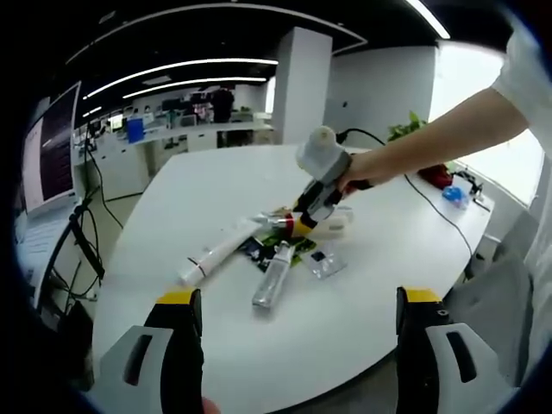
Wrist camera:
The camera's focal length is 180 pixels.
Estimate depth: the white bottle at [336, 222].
36.7 centimetres
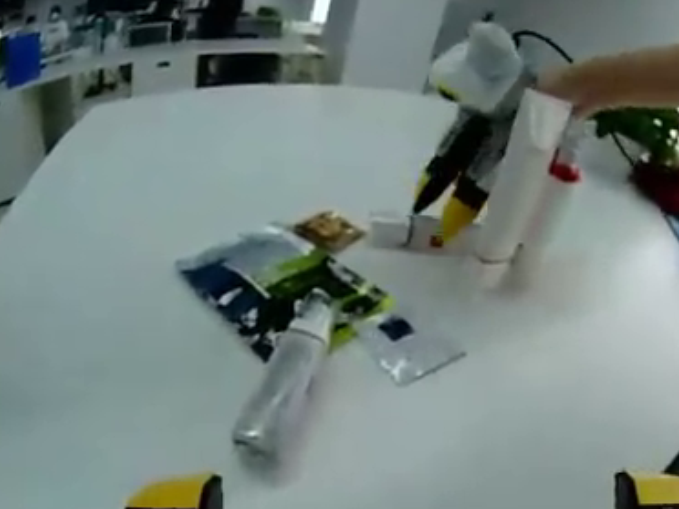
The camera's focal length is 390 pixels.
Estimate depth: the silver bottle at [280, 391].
19.8 centimetres
